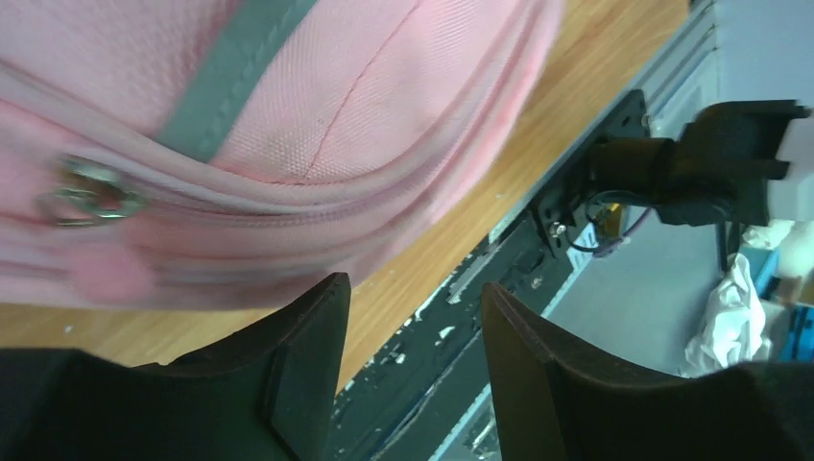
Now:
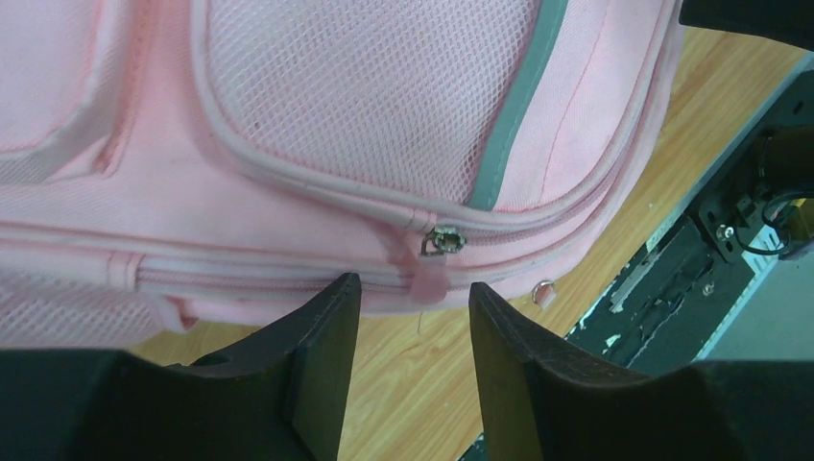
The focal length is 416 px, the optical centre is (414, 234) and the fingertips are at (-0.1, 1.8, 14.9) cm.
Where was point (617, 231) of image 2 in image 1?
[465, 220]
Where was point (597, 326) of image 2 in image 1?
[433, 317]
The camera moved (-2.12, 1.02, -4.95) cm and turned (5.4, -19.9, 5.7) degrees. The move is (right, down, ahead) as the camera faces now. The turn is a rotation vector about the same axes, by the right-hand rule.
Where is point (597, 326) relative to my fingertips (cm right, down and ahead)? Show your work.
Match in image 1: (433, 317)
Lens distortion: small
With the camera's turn undone = (433, 317) rotated by (-5.4, 19.9, -5.7) degrees = (600, 358)
Shift in y = 358 - 326 = 32 px
Pixels from centre = 358 - 234 = 124 px
Depth = (focal length × move down - pixels from centre × move ahead) / shift = (416 × 1.02 - 124 × (-4.95)) / 32 = (424.32 - (-613.8)) / 32 = 1038.12 / 32 = 32.4 cm
Right of the camera = (x - centre x) × depth / focal length = (597 - 414) × 32.4 / 416 = 14.3 cm
Down from the camera = (y - centre y) × depth / focal length = (326 - 234) × 32.4 / 416 = 7.2 cm
Offset = (right, down, depth) - fingertips = (14.3, 7.2, 32.4) - (-0.1, 1.8, 14.9) = (14.4, 5.4, 17.5) cm
Between the fingers? no
